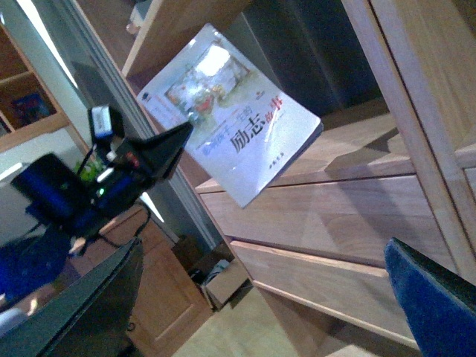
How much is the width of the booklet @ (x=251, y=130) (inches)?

5.4 inches

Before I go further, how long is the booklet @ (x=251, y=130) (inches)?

8.1 inches

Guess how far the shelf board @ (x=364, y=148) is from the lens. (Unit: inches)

16.4 inches

